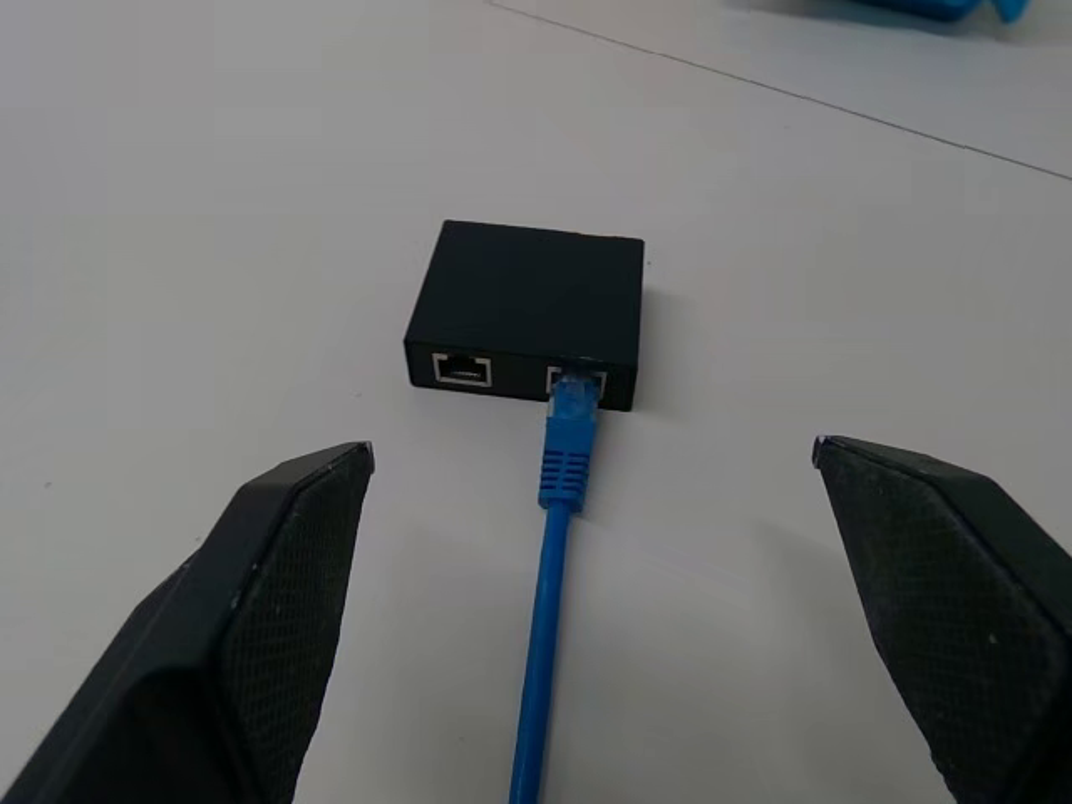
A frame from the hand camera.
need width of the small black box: The estimated width of the small black box is 2.1 inches.
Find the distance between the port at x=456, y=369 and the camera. The picture puts the port at x=456, y=369 at a depth of 6.1 inches.
